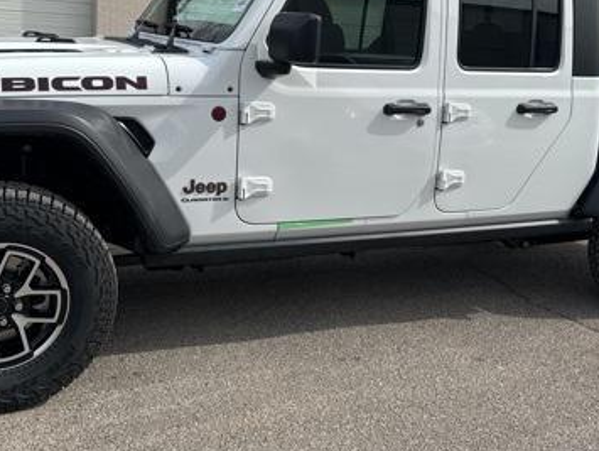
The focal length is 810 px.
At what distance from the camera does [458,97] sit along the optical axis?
3.96 m

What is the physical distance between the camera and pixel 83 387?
11.5ft

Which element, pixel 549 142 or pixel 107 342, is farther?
pixel 549 142

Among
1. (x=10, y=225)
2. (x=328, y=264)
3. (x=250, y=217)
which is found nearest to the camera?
(x=10, y=225)

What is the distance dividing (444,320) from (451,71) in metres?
1.38

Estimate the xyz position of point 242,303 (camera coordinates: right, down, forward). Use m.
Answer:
(-0.32, 0.43, 4.56)

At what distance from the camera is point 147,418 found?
327 centimetres

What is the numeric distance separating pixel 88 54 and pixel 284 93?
851 mm

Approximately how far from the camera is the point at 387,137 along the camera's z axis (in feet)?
12.5

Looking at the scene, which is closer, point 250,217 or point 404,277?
point 250,217

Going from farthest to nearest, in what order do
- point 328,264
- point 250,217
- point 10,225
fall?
1. point 328,264
2. point 250,217
3. point 10,225

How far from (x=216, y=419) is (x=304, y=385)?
49cm

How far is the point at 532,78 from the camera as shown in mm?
4145

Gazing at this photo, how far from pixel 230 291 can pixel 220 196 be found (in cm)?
130

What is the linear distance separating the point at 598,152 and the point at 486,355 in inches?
51.9

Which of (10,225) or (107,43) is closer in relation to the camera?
(10,225)

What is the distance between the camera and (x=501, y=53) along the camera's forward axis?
4.08 meters

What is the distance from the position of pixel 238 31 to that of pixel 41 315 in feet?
4.75

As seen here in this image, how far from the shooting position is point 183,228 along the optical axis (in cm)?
344

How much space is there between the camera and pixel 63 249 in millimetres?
3156

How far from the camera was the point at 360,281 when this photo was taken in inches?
198

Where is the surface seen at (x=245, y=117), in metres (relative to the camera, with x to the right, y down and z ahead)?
(-0.23, -0.47, 3.48)

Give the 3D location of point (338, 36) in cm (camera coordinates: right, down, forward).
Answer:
(18, -87, 369)
